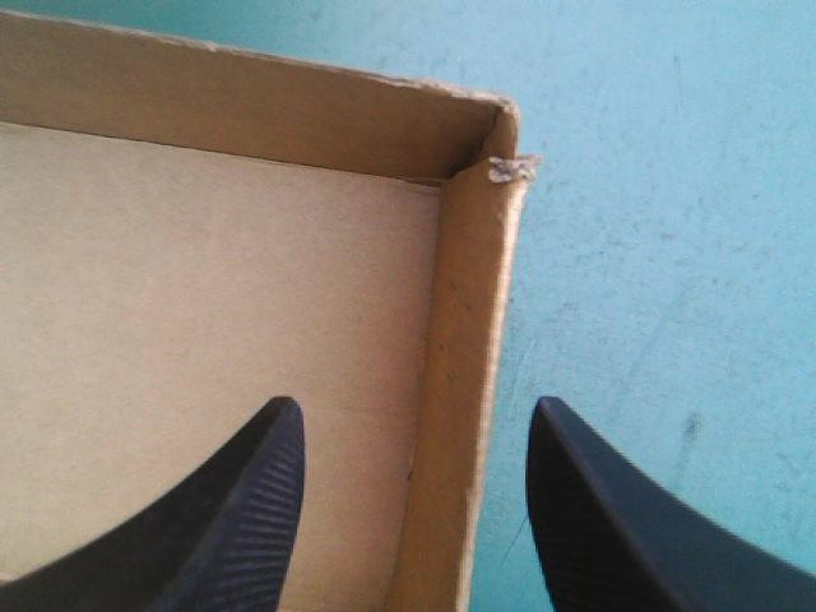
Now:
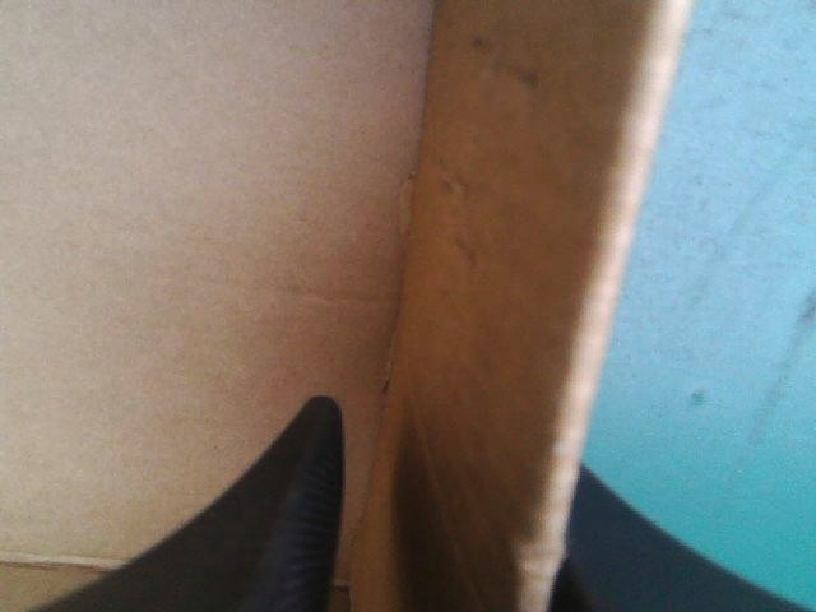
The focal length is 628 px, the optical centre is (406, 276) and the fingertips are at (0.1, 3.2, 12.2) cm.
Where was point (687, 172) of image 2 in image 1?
[597, 336]
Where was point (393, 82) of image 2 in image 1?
[414, 283]
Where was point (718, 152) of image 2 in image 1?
[615, 323]
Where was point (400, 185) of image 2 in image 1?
[419, 343]
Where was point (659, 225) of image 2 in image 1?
[582, 369]
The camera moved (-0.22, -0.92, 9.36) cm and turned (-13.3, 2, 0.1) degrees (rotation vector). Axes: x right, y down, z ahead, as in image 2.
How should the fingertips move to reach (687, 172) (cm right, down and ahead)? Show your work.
In image 1: (597, 336)
Lens distortion: small
Without the rotation = (597, 336) rotated by (13.3, -2, -0.1) degrees = (574, 189)
Parallax in x = 574 - 687 = -113 px
Pixels from centre = 574 - 406 = 168 px
Depth = (focal length * move right - pixels from centre * move ahead) / parallax = (628 * (-0.22) - 168 * 9.36) / (-113) = (-138.16 - 1572.48) / (-113) = -1710.64 / (-113) = 15.1 cm
Right of the camera = (x - centre x) * depth / focal length = (687 - 406) * 15.1 / 628 = 6.8 cm
Down from the camera = (y - centre y) * depth / focal length = (172 - 276) * 15.1 / 628 = -2.5 cm
Offset = (right, down, depth) - fingertips = (6.8, -2.5, 15.1) - (0.1, 3.2, 12.2) = (6.7, -5.7, 2.9) cm
Between the fingers? no
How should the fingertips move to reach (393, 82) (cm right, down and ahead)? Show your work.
In image 1: (414, 283)
Lens distortion: small
Without the rotation = (414, 283) rotated by (13.3, -2, -0.1) degrees = (392, 135)
Parallax in y = 135 - 82 = 53 px
Pixels from centre = 135 - 276 = -141 px
Depth = (focal length * move down - pixels from centre * move ahead) / parallax = (628 * (-0.92) - (-141) * 9.36) / 53 = (-577.76 - (-1319.76)) / 53 = 742 / 53 = 14.0 cm
Right of the camera = (x - centre x) * depth / focal length = (393 - 406) * 14.0 / 628 = -0.3 cm
Down from the camera = (y - centre y) * depth / focal length = (82 - 276) * 14.0 / 628 = -4.3 cm
Offset = (right, down, depth) - fingertips = (-0.3, -4.3, 14.0) - (0.1, 3.2, 12.2) = (-0.4, -7.5, 1.8) cm
Between the fingers? no
